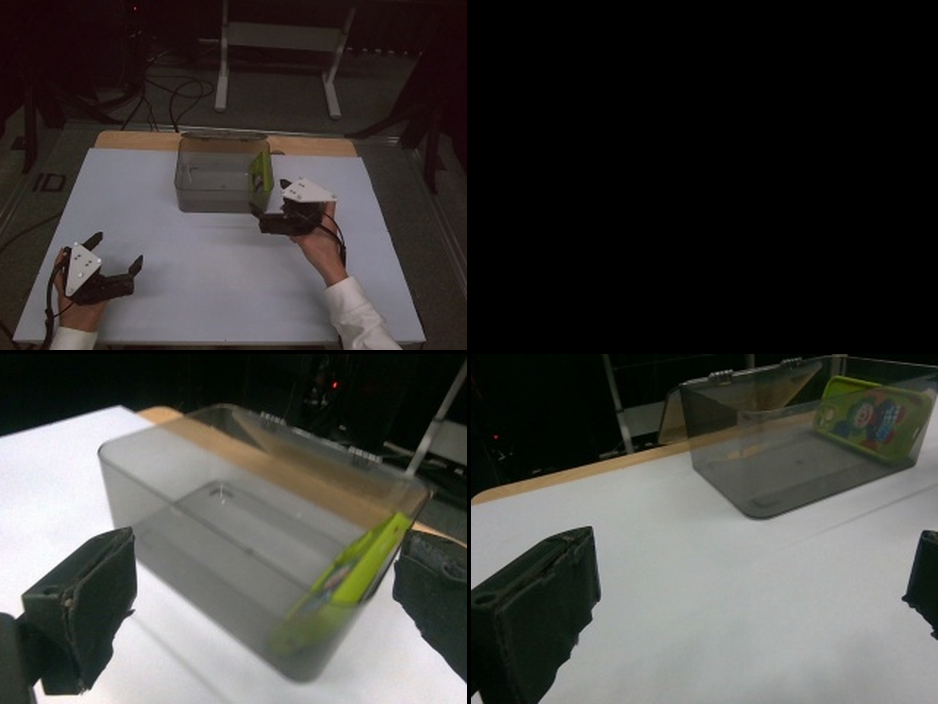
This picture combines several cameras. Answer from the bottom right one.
How far is it from the point at x=557, y=688 over to the box at x=765, y=469 in mm? Roughly is fine. Write numbers in words.
Two hundred nine millimetres
dist the point at x=792, y=535 to the point at x=794, y=458 in mm? Roughly is fine. Write numbers in words.
Sixty-six millimetres
Tell me the distance between the camera and the box at x=765, y=469. I need it in mm. Roughly is fine. Write numbers in words.
Two hundred sixty-three millimetres
Estimate how far from the lens the point at x=792, y=535 is. I need it in mm. Roughly is fine. Write numbers in words.
Two hundred sixty-nine millimetres
Please report how much more distance separates the camera from the point at x=794, y=458 than from the point at x=557, y=688. I need it in mm. Roughly is fine. Write numbers in words.
Eighty-five millimetres
I'm wondering how far the point at x=775, y=594 is from the point at x=658, y=406. I need it in mm. Roughly is fine. Write numbers in words.
One thousand six hundred forty-nine millimetres
The point at x=825, y=440: more than 600 millimetres from the lens or not? Yes or no?
No
